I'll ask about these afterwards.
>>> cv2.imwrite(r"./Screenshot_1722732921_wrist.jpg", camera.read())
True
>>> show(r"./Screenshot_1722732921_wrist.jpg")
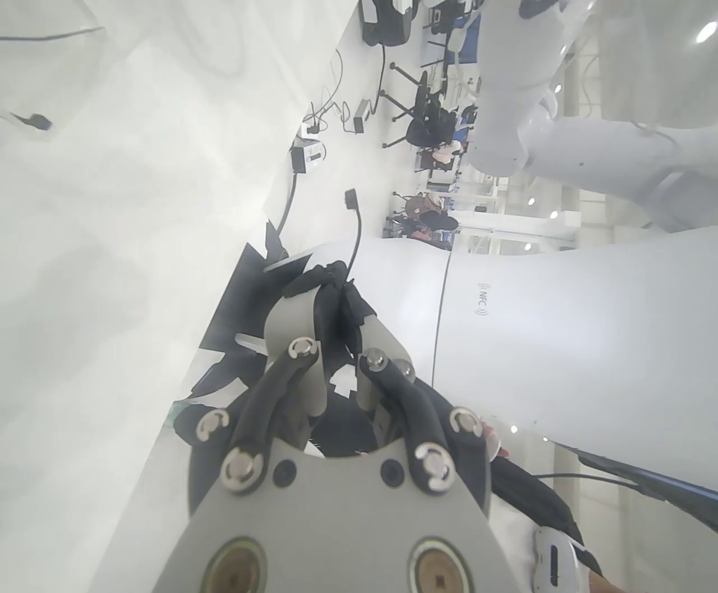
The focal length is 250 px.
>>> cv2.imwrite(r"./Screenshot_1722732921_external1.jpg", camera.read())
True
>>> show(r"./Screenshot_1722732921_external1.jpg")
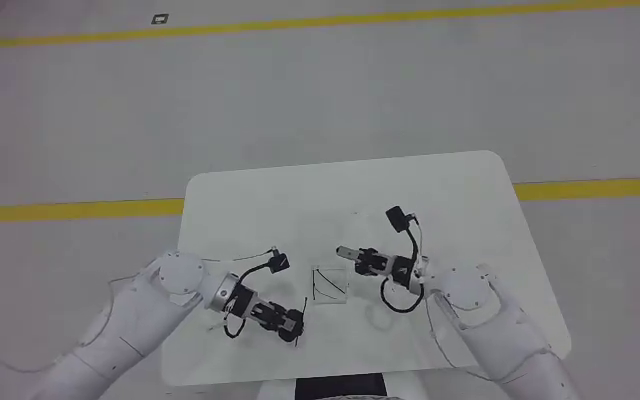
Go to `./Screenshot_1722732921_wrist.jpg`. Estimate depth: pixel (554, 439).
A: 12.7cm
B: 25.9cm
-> B: 25.9cm
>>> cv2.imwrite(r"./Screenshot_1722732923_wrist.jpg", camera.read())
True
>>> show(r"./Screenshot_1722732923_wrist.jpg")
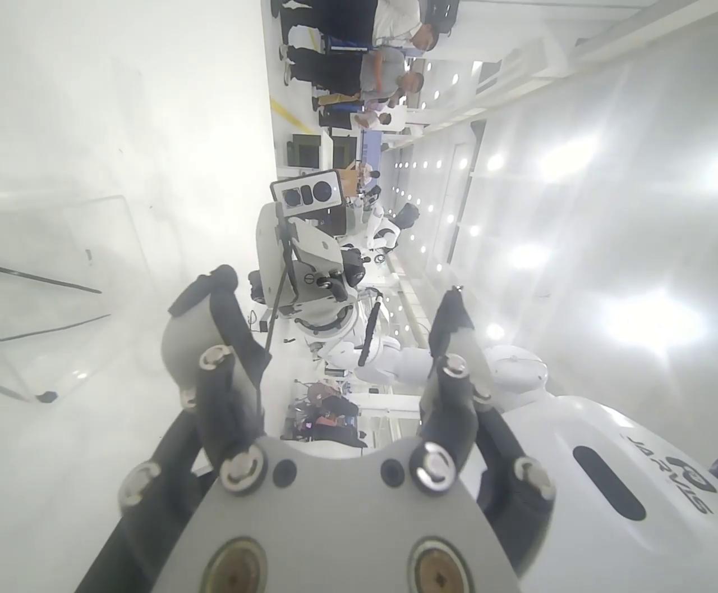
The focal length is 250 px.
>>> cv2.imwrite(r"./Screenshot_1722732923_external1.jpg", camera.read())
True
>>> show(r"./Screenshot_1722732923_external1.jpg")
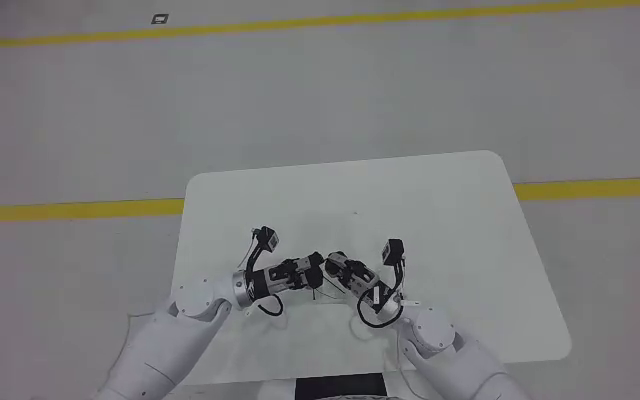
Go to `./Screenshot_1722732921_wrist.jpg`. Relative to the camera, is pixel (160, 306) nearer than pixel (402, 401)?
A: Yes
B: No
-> B: No
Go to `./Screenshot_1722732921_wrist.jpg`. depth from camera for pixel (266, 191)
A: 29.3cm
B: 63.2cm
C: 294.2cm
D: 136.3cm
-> A: 29.3cm
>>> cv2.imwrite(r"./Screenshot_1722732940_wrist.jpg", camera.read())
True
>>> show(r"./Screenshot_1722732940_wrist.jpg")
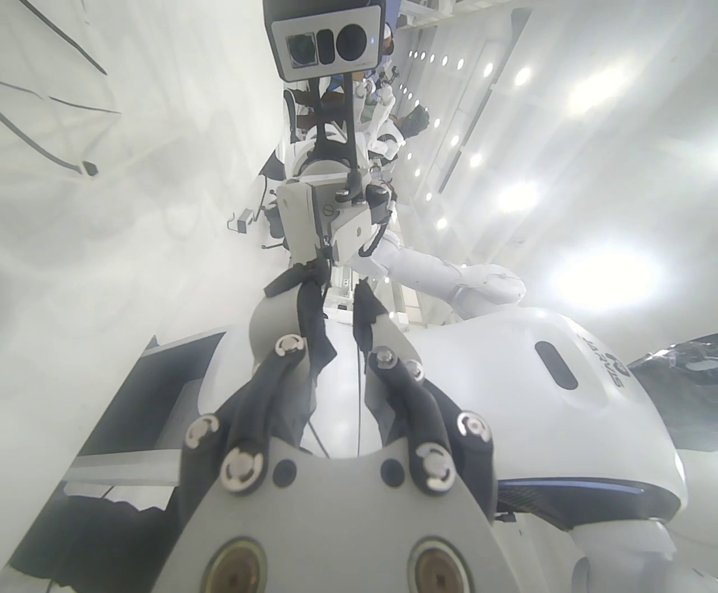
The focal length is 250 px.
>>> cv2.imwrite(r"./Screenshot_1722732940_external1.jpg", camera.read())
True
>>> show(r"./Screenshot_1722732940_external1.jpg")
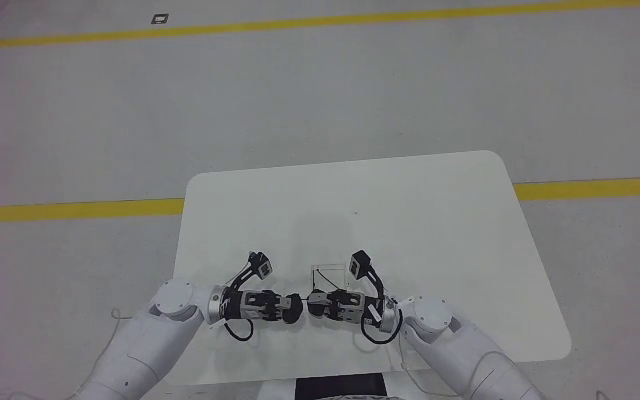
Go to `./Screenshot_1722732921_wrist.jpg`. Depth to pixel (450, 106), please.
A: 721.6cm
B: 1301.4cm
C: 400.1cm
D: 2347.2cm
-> C: 400.1cm
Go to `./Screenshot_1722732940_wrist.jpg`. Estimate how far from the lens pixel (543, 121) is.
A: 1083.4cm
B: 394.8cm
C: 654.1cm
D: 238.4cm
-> B: 394.8cm
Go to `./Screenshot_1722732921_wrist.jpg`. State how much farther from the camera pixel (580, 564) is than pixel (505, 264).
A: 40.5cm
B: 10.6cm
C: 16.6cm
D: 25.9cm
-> D: 25.9cm
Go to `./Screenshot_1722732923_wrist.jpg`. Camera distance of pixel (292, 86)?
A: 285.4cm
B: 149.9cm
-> A: 285.4cm
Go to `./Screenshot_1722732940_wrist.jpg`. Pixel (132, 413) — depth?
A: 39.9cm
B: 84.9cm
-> A: 39.9cm
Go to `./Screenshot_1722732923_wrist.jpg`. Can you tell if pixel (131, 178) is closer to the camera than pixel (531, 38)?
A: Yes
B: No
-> A: Yes
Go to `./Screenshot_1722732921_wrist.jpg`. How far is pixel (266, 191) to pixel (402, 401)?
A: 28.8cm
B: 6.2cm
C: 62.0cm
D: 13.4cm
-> A: 28.8cm
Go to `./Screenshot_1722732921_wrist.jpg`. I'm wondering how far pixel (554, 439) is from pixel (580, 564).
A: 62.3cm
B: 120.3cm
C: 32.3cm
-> A: 62.3cm
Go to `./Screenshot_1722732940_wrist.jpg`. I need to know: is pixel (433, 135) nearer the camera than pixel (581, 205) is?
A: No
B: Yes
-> A: No
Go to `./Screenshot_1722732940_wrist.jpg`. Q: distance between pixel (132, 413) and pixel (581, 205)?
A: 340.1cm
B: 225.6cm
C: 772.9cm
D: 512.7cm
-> D: 512.7cm
